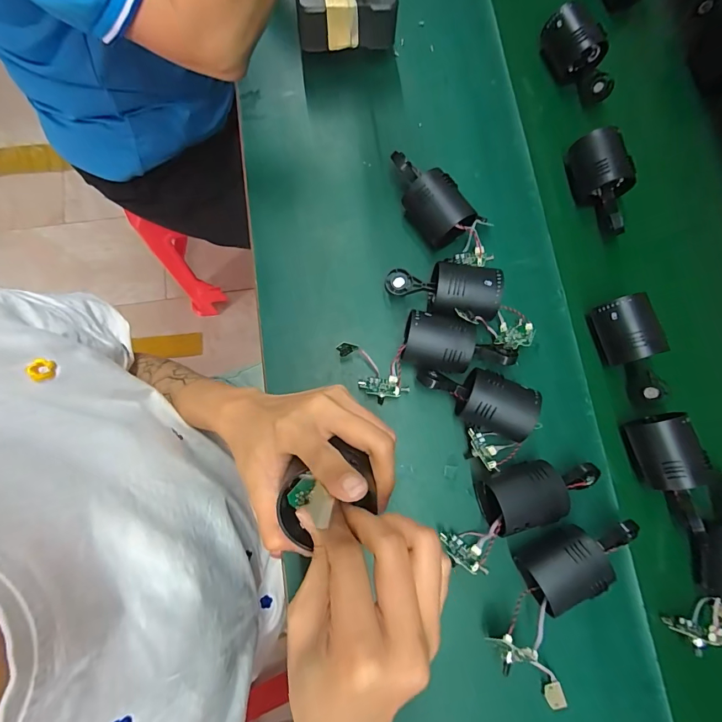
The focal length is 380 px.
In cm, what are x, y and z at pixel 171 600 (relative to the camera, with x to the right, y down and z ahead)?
(-11.2, 14.2, 22.8)

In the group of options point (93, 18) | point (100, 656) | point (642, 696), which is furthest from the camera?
point (642, 696)

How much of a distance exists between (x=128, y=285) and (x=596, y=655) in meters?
1.364

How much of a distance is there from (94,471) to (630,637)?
1.656ft

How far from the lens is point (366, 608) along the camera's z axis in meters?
0.159

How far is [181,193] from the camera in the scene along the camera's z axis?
0.628 m

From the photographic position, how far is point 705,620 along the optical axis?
0.378m

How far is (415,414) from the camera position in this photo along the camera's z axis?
0.418m

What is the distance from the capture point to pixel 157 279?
119.2 cm

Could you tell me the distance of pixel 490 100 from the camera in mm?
497

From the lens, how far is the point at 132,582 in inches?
8.48

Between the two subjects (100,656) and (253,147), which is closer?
(100,656)

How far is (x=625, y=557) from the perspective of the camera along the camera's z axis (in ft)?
1.369

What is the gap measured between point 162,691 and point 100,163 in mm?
684

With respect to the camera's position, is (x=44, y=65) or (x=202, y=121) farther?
(x=202, y=121)

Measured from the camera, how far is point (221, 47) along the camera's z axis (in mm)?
346

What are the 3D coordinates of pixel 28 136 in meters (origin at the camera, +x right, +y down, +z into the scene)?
(-1.165, -0.788, 1.345)

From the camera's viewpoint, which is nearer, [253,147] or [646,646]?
[646,646]

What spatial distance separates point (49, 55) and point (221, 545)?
1.981ft

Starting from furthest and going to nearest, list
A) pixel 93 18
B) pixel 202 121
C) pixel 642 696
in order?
pixel 202 121 → pixel 642 696 → pixel 93 18

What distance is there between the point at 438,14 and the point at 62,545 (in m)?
0.691

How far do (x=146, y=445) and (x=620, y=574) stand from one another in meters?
0.482

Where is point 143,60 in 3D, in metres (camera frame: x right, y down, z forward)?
(-0.282, -0.389, 0.498)
